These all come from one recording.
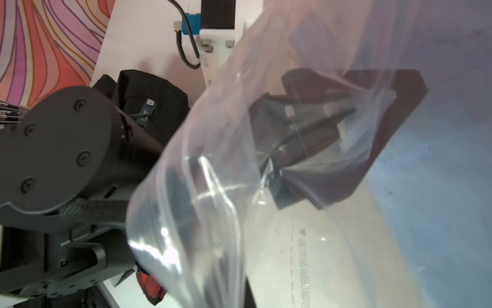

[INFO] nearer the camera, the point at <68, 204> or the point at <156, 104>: The point at <68, 204>
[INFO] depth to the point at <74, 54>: 62 cm
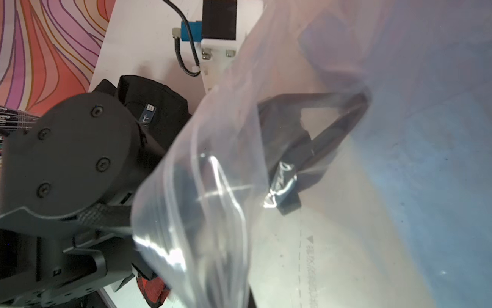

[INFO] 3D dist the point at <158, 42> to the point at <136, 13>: 13 cm
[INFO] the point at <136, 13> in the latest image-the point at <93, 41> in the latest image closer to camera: The point at <136, 13> in the latest image
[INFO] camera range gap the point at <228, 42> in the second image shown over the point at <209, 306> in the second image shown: 12 cm
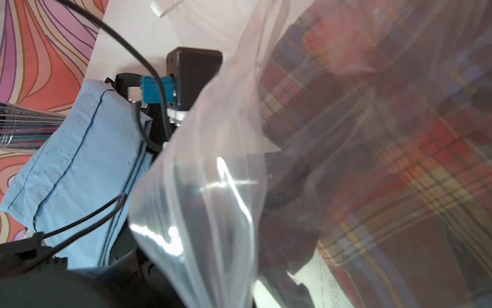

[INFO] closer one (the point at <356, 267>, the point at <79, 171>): The point at <356, 267>
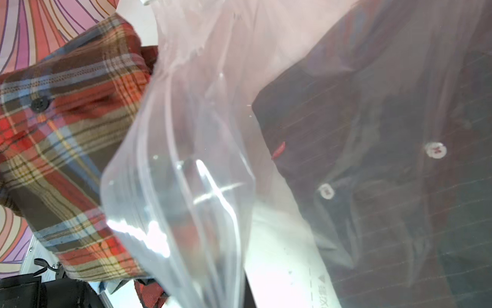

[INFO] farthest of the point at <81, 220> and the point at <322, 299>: The point at <322, 299>
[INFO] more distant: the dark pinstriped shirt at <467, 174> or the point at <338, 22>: The point at <338, 22>
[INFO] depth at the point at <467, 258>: 18 cm
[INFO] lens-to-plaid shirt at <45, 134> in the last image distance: 19 cm
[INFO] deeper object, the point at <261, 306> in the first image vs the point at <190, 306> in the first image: The point at <261, 306> in the first image
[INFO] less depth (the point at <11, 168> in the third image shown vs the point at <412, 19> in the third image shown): The point at <412, 19> in the third image shown
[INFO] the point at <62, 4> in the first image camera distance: 57 cm
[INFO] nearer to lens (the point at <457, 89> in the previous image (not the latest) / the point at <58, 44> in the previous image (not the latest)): The point at <457, 89> in the previous image (not the latest)
